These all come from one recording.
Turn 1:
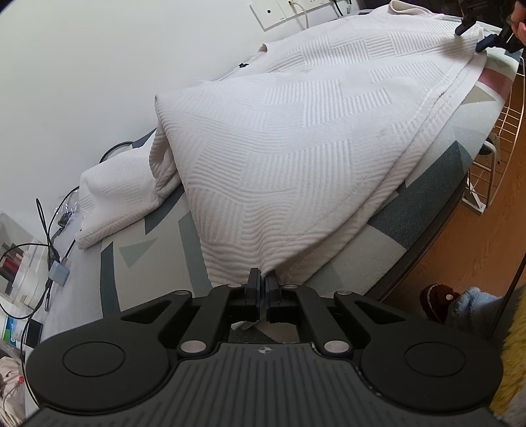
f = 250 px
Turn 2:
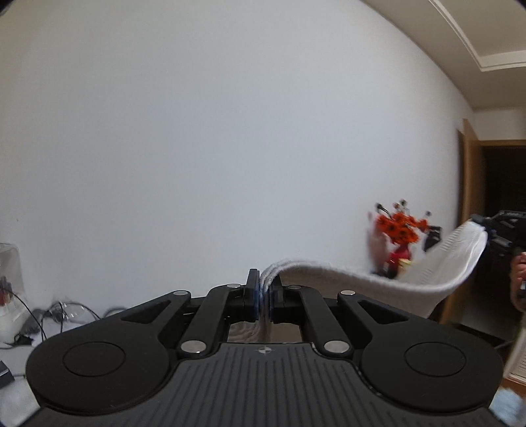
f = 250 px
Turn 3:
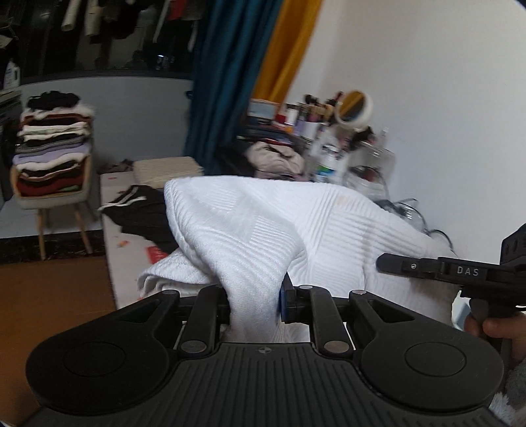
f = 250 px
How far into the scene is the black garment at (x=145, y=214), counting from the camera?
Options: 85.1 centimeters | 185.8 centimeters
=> 85.1 centimeters
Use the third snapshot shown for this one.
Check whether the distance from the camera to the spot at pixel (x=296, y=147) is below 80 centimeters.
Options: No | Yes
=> No
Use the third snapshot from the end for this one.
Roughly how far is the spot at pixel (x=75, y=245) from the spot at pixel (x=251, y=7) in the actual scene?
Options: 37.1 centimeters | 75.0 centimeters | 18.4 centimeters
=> 75.0 centimeters
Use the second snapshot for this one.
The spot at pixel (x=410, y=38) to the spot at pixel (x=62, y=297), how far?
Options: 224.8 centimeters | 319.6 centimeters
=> 224.8 centimeters
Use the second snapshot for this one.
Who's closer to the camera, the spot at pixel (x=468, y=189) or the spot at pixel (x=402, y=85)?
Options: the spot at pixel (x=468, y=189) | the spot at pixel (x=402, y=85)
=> the spot at pixel (x=402, y=85)
